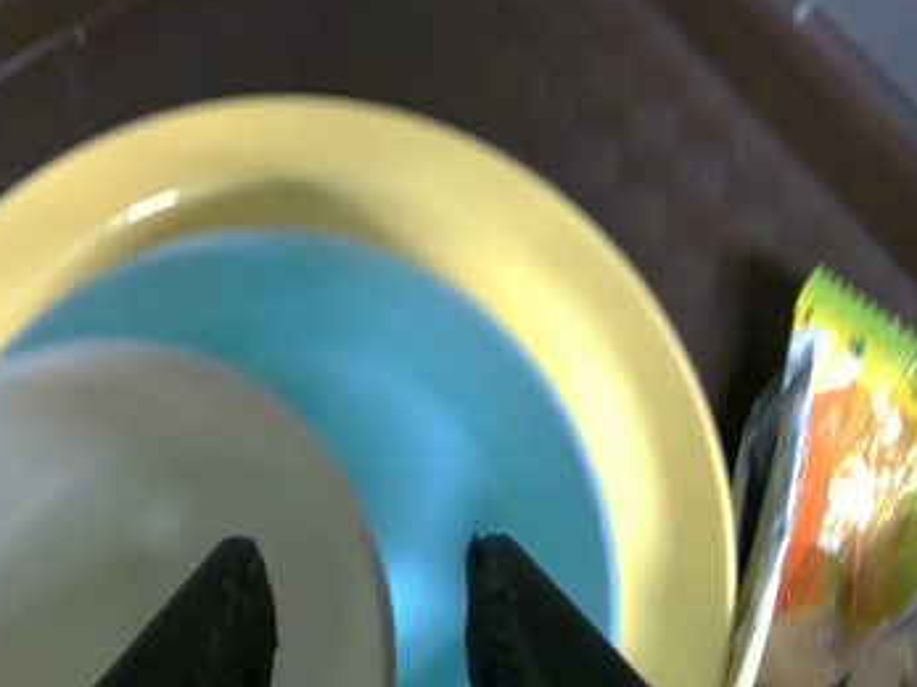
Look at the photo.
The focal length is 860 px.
Question: Would shifting the gripper to the left, as the camera sees it, shrink its sideways misalignment with the snack wrapper?
Answer: no

Question: In the camera's view, would moving the gripper a little to the left bring it sideways nearer to the snack wrapper?
Answer: no

